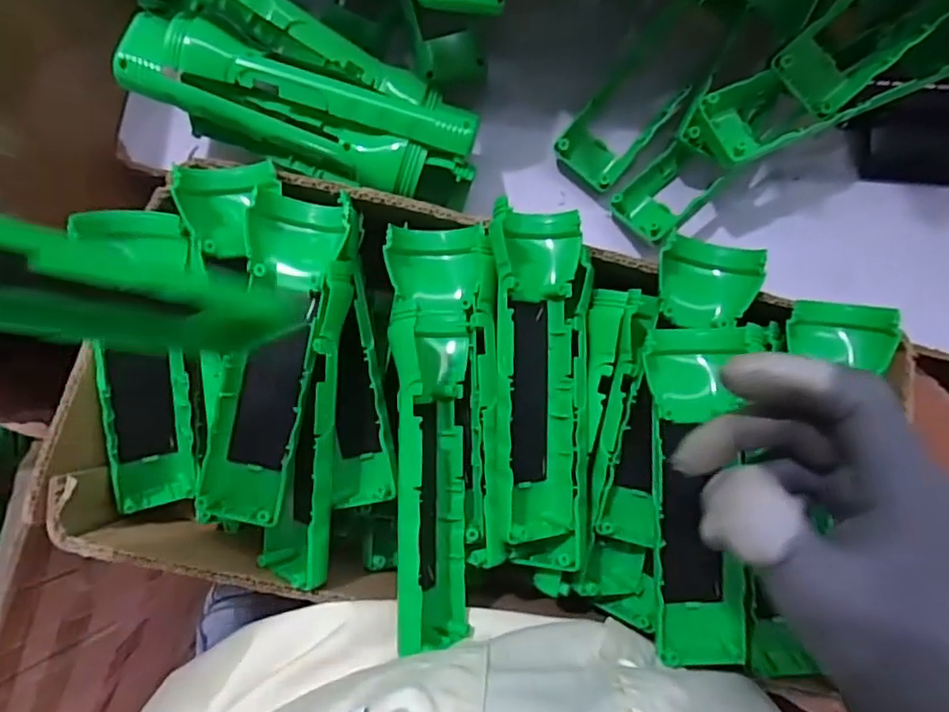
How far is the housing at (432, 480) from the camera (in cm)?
29.6
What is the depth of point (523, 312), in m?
0.287
